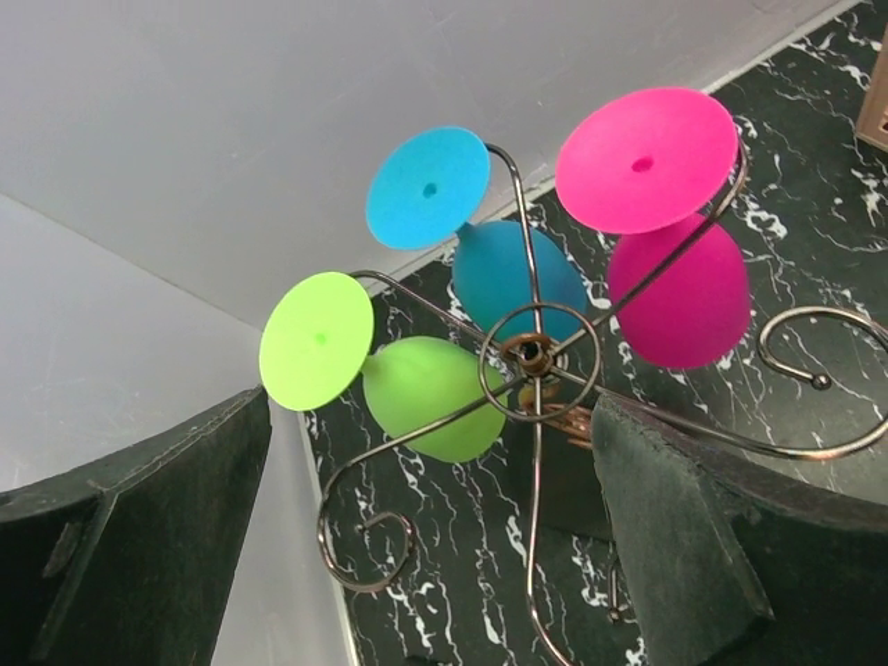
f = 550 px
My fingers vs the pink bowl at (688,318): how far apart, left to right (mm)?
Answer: 146 mm to the right.
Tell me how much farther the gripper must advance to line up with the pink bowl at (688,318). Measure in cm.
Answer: About 12.6 cm.
